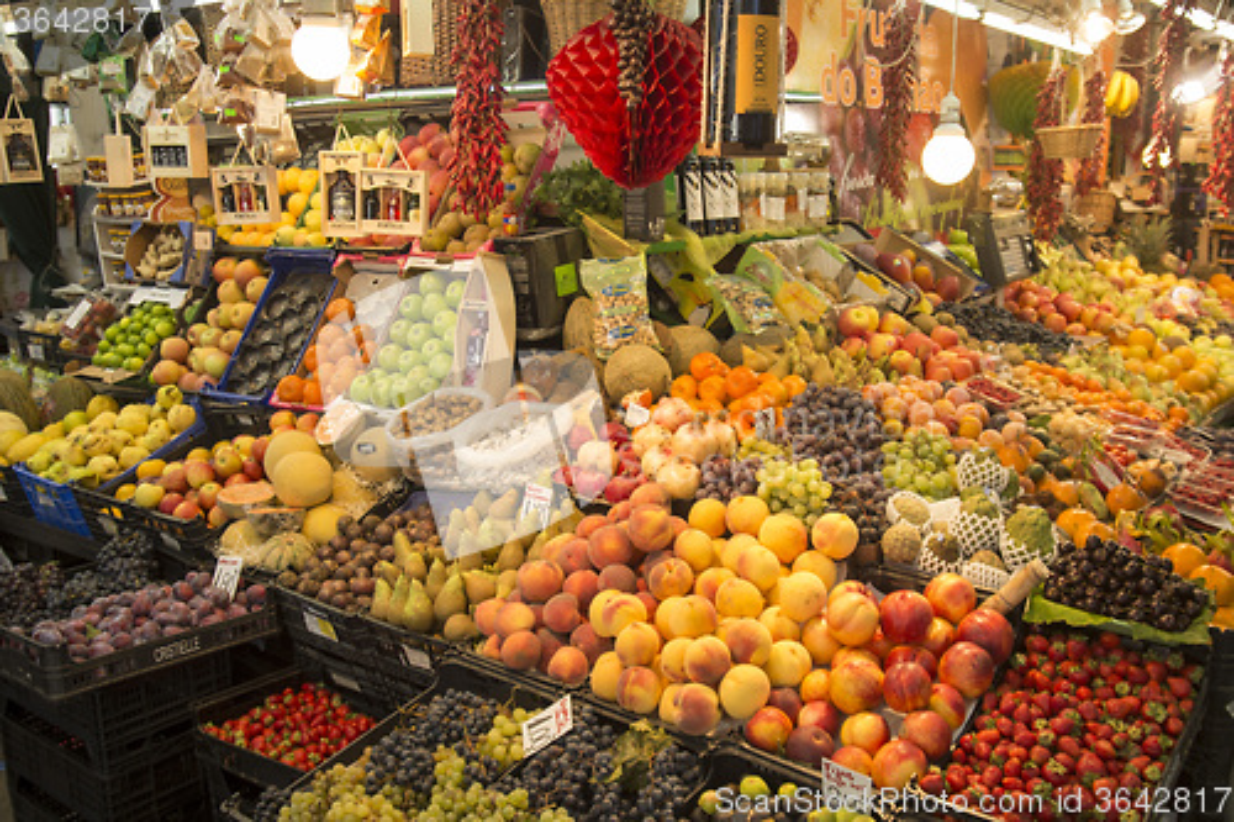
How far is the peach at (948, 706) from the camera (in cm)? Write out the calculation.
Edges: (931, 688), (965, 720)
True size ≈ 11.3 cm
Size in pixels = √((965 - 931)² + (720 - 688)²) = 47 px
Focal length ≈ 860 px
Depth = focal length × true size / size in pixels = 860 × 11.3 / 47 = 206.8 cm
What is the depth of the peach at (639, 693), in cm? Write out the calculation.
Edges: (639, 666), (639, 714)
True size ≈ 12.4 cm
Size in pixels = 714 - 666 = 48 px
Depth = focal length × true size / size in pixels = 860 × 12.4 / 48 = 222.2 cm
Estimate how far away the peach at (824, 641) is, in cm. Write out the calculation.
Edges: (806, 623), (831, 662)
True size ≈ 12.3 cm
Size in pixels = √((831 - 806)² + (662 - 623)²) = 46 px
Depth = focal length × true size / size in pixels = 860 × 12.3 / 46 = 230.0 cm
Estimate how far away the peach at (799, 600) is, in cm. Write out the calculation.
Edges: (802, 571), (802, 623)
True size ≈ 14.1 cm
Size in pixels = 623 - 571 = 52 px
Depth = focal length × true size / size in pixels = 860 × 14.1 / 52 = 233.2 cm
